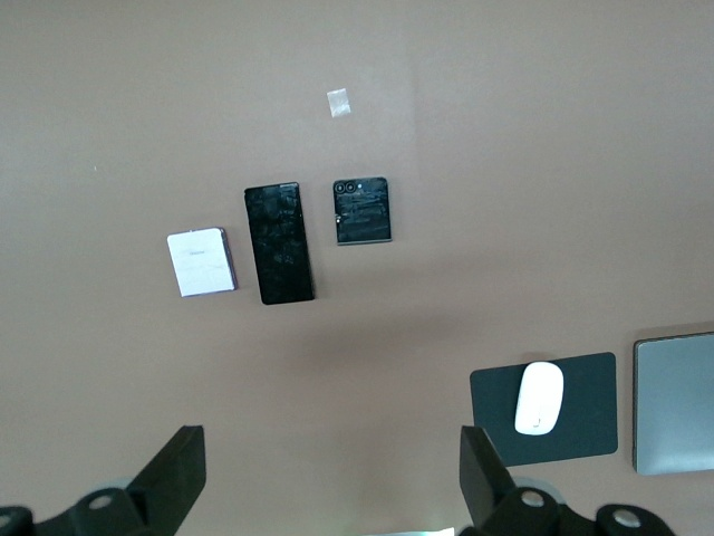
the long slim black slab @ (279, 243) ahead of fingertips along the tool axis: 41.6 cm.
lateral and vertical TCP move to the long slim black slab @ (279, 243): Left: 9.8 cm, up: 6.4 cm.
